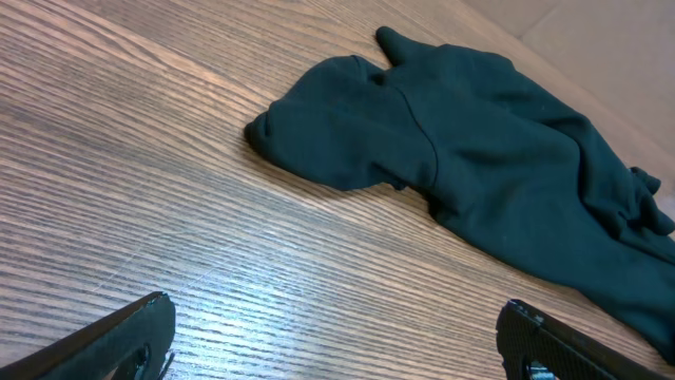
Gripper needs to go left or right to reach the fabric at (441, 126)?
right
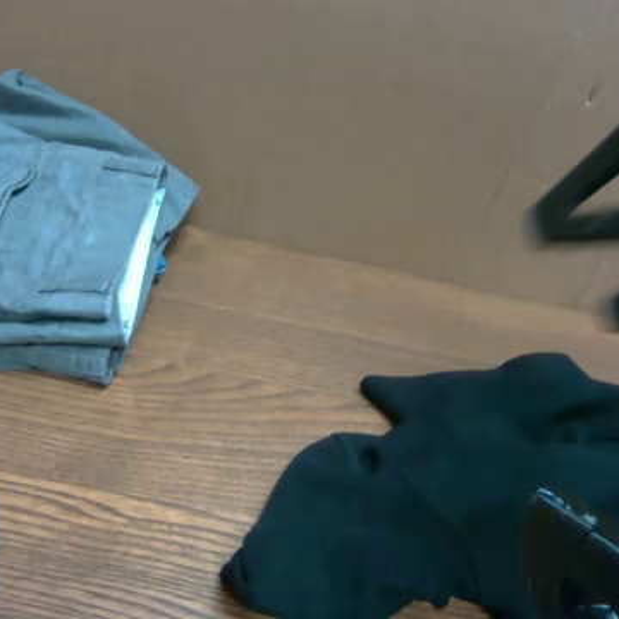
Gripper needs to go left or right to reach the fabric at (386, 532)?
right
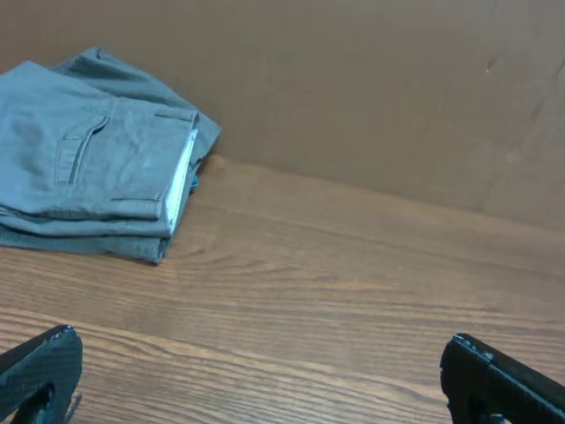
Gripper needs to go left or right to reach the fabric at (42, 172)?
left
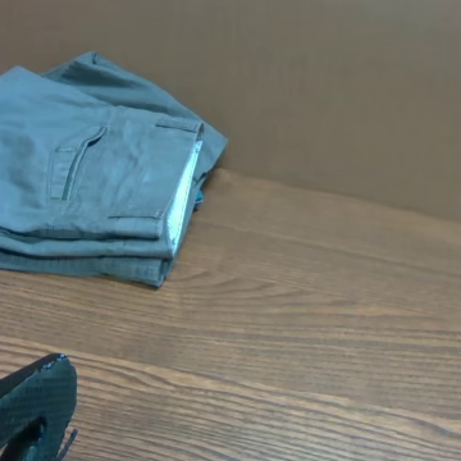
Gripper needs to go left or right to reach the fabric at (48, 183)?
left
